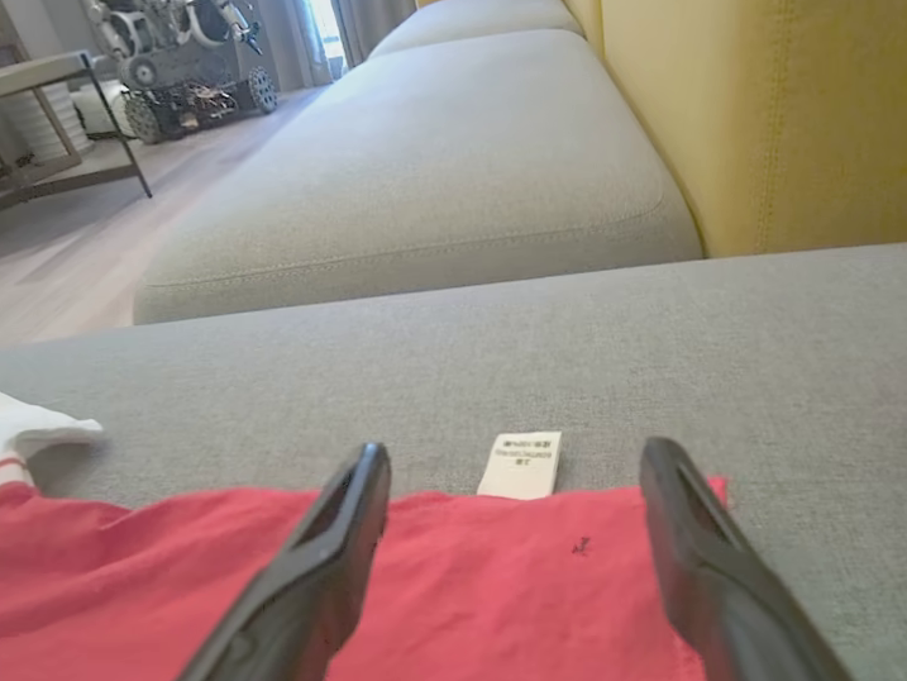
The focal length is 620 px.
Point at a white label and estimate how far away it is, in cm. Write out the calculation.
Pixel: (524, 457)
Edge pixels: (489, 459), (557, 468)
Span in the image = √((557 − 489)² + (468 − 459)²) = 69 px
True span ≈ 2.6 cm
Depth = focal length × true span ÷ span in the image = 620 × 2.6 ÷ 69 = 23.4 cm
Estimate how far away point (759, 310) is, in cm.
30.8
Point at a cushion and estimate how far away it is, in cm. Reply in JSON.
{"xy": [468, 172], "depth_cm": 61.8}
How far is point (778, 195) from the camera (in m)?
0.484
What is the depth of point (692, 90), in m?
0.574
